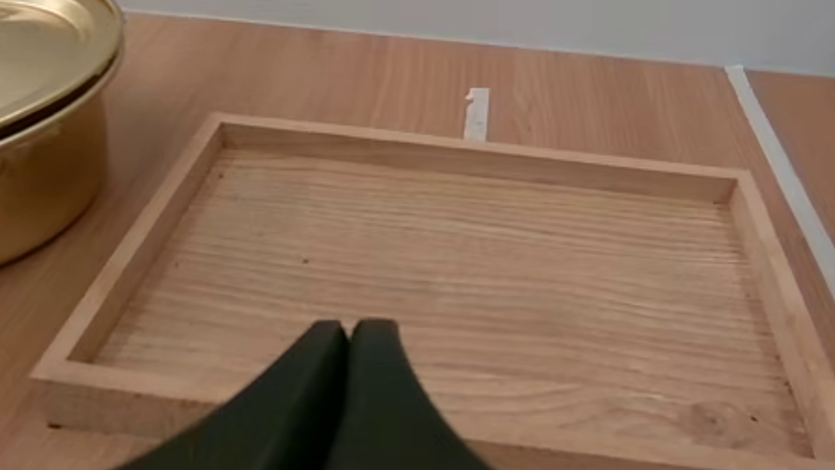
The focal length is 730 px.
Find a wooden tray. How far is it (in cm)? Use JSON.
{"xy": [603, 315], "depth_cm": 28.0}
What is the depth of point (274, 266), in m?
0.291
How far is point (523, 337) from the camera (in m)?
0.269
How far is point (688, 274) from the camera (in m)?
0.301
